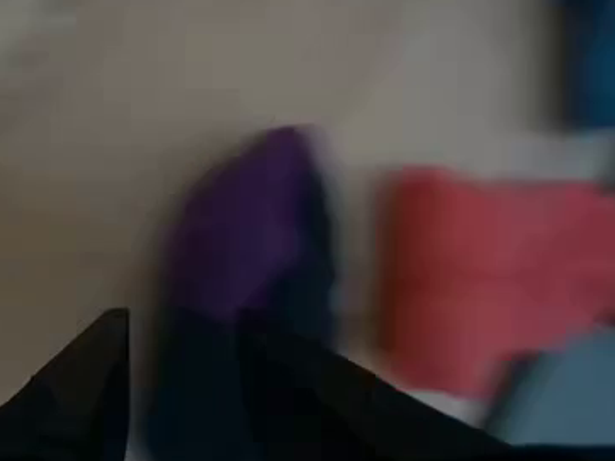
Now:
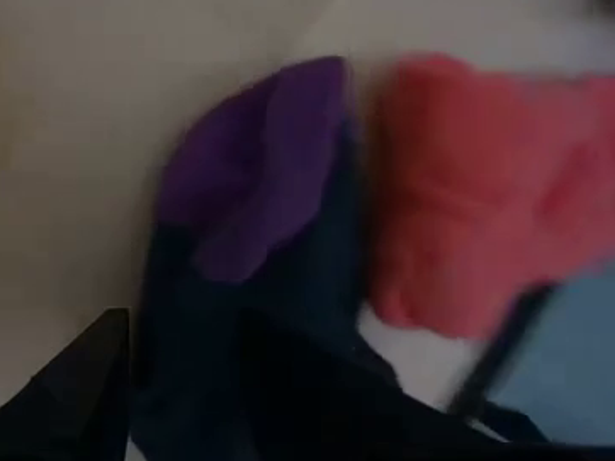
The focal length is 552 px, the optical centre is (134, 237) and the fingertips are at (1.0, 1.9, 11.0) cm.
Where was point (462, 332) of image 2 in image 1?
[456, 391]
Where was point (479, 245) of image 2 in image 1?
[470, 318]
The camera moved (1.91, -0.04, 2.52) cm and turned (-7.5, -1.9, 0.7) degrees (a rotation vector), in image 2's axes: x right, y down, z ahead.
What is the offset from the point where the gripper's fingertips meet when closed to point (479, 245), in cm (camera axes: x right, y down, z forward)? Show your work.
In image 1: (470, 318)
Lens distortion: small, but the shift is too small to rely on once the turn is undone
Estimated depth: about 13.2 cm
Right of the camera = (x - centre x) * depth / focal length = (479 - 134) * 13.2 / 552 = 8.2 cm
Down from the camera = (y - centre y) * depth / focal length = (245 - 237) * 13.2 / 552 = 0.2 cm
Offset = (right, down, depth) - fingertips = (8.2, 0.2, 13.2) - (1.0, 1.9, 11.0) = (7.2, -1.7, 2.2) cm
Is that point where the fingertips would close? no
